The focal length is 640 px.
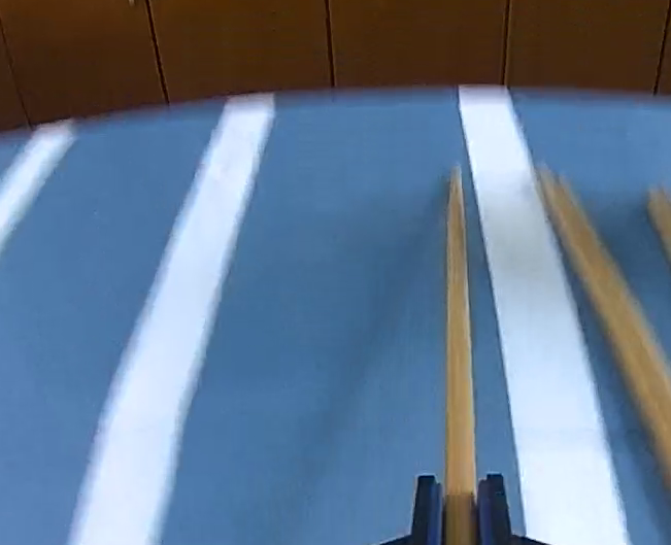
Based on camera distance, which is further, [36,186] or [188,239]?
[36,186]

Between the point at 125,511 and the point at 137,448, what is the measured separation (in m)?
0.023

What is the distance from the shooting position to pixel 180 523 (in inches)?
6.67

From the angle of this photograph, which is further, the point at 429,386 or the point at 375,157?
the point at 375,157

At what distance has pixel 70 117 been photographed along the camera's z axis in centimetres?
143.8

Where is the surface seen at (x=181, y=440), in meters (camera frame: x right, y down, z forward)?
(-0.050, 0.051, 0.192)

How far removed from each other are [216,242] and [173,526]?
0.428 feet

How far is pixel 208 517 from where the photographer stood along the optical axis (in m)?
0.170

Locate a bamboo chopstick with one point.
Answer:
(460,340)

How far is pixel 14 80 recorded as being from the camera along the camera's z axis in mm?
1361

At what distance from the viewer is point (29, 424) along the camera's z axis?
203 mm

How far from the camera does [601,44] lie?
129.7 centimetres

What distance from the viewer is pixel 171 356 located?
0.724 ft

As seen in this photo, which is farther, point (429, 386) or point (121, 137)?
point (121, 137)

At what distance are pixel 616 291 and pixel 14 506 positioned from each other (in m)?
0.225

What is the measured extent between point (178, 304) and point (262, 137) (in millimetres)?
126

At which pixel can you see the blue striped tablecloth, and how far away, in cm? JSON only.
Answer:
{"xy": [49, 392], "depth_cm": 21.4}

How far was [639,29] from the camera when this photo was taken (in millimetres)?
1257

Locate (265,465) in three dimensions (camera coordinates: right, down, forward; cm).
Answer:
(-2.2, 5.6, 18.2)
